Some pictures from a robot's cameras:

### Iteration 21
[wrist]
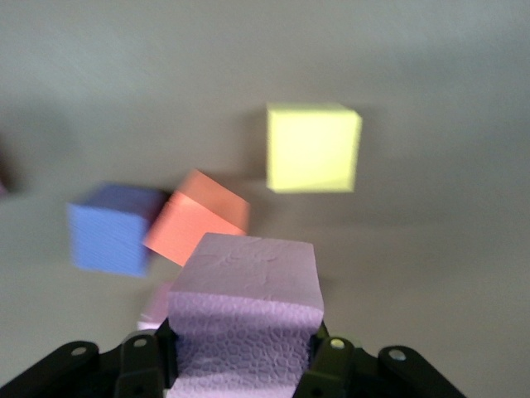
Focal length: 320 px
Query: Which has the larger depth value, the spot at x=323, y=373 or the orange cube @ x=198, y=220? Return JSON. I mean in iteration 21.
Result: {"value": "orange cube @ x=198, y=220"}
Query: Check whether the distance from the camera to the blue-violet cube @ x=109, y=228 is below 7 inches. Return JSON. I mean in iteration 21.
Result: {"value": false}

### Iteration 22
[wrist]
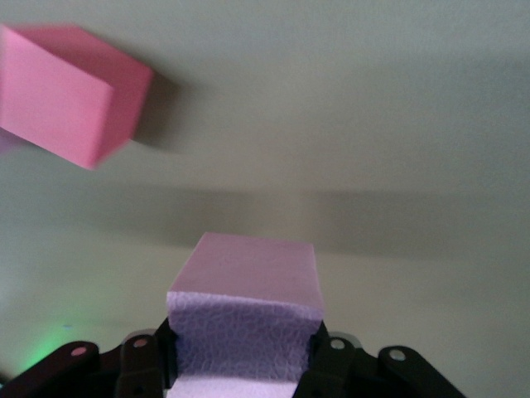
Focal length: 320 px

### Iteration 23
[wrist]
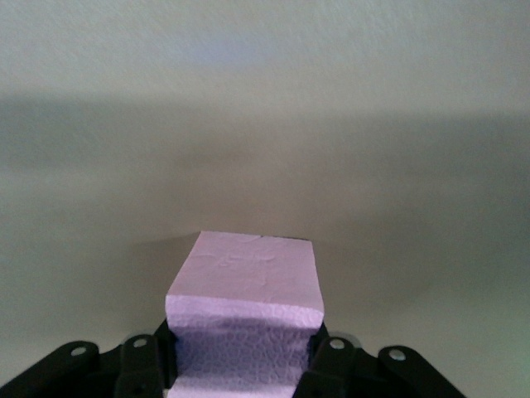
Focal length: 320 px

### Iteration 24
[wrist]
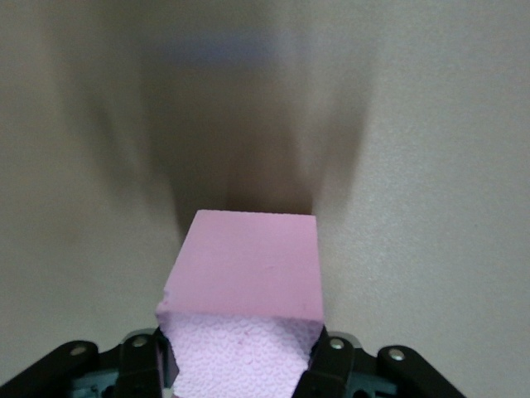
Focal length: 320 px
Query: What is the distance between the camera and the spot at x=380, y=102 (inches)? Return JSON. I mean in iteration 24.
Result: {"value_in": 5.4}

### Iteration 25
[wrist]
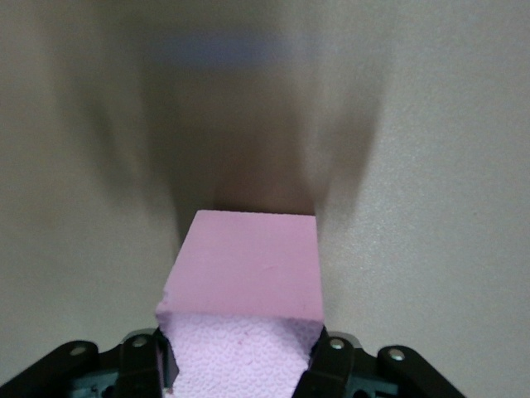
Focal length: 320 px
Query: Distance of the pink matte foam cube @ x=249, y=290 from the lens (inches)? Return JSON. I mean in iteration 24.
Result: {"value_in": 4.6}
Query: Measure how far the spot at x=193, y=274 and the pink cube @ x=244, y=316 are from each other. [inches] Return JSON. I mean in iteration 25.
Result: {"value_in": 1.1}
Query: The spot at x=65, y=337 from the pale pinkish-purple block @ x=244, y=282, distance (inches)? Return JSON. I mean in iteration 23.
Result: {"value_in": 5.6}
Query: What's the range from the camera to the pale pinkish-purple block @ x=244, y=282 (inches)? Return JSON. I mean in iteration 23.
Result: {"value_in": 5.1}
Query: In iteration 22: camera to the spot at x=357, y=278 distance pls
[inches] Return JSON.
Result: {"value_in": 12.0}
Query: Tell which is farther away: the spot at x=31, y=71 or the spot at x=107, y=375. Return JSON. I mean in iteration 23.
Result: {"value": "spot at x=31, y=71"}
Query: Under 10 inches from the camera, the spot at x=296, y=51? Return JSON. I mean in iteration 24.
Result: {"value": true}
